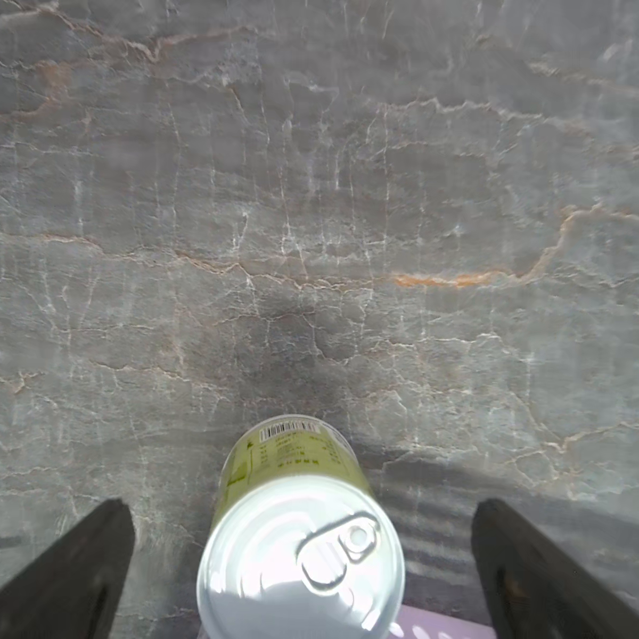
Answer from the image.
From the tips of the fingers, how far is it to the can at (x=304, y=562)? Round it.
2 inches

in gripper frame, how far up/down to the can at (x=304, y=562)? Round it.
down by 2 inches

